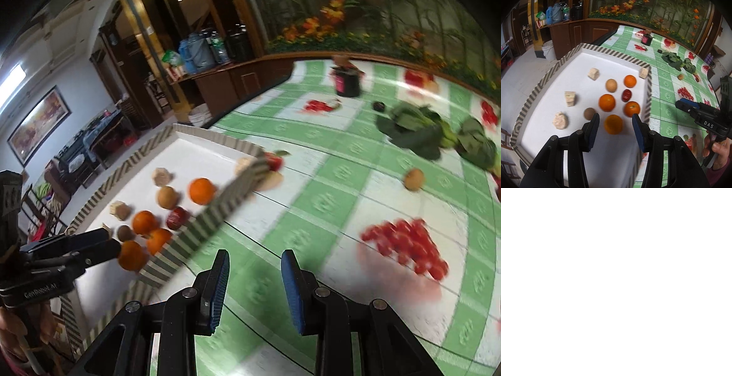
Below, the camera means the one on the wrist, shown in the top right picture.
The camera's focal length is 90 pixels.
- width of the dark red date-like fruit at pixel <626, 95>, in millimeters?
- 20 mm wide.
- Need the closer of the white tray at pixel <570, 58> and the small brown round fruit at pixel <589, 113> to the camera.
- Should be the small brown round fruit.
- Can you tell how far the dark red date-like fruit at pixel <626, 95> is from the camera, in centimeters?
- The depth is 18.2 cm.
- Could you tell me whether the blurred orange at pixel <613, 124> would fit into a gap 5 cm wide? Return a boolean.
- True
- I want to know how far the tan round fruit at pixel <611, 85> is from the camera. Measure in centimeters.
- Roughly 18.4 cm.
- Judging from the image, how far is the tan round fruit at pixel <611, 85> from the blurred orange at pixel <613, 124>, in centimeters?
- About 8.3 cm apart.
